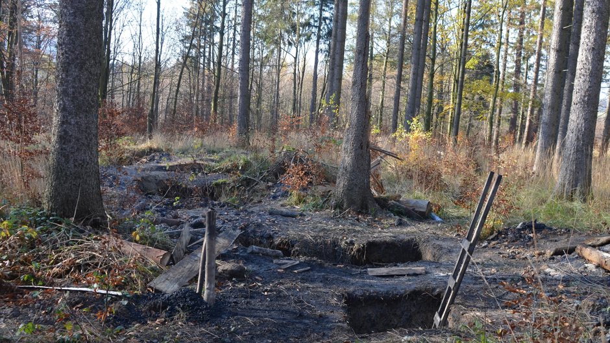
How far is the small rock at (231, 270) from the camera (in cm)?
405.9
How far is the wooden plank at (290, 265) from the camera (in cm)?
468.4
